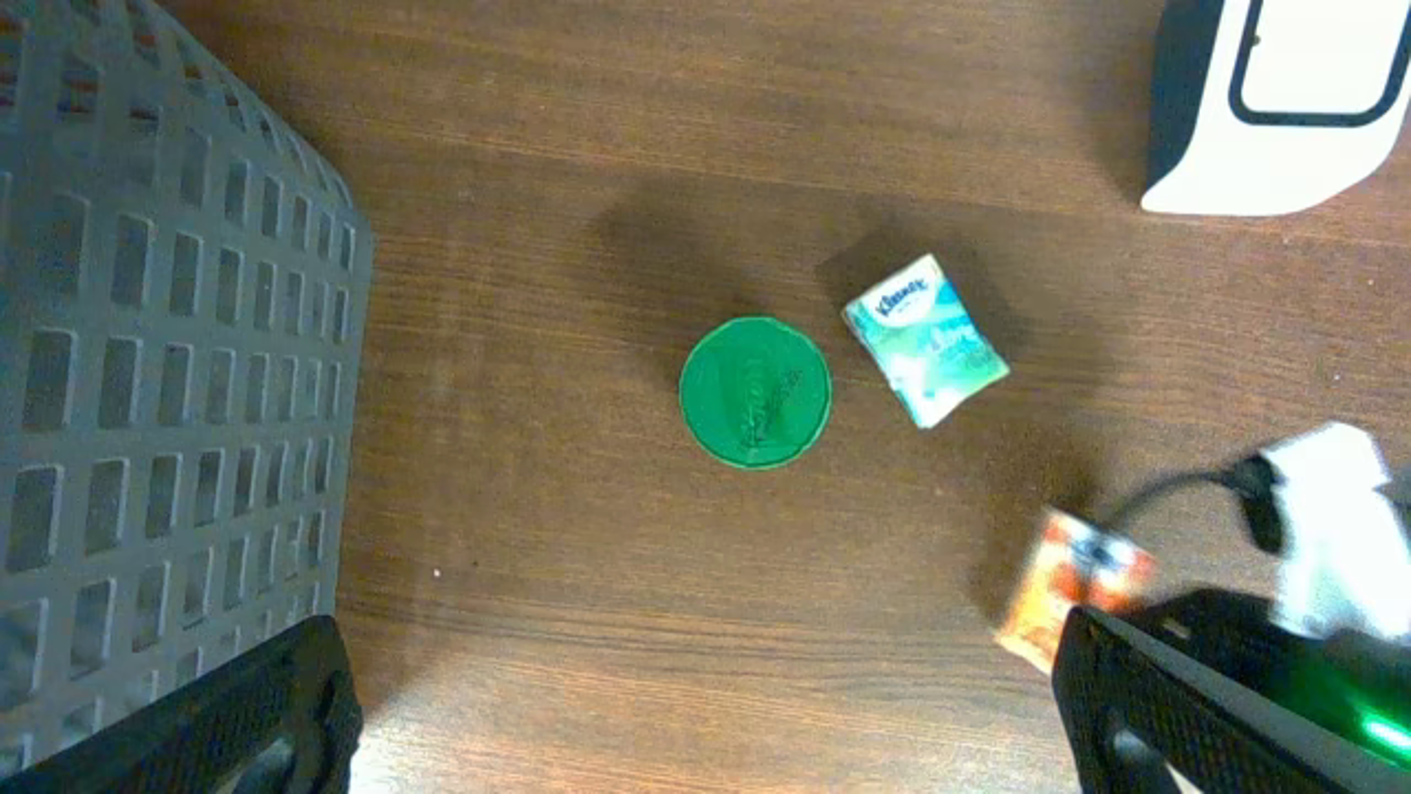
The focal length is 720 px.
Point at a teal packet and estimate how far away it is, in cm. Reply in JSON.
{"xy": [909, 320], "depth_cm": 36.1}
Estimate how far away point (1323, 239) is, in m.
0.39
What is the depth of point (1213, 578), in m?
0.38
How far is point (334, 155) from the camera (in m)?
0.40
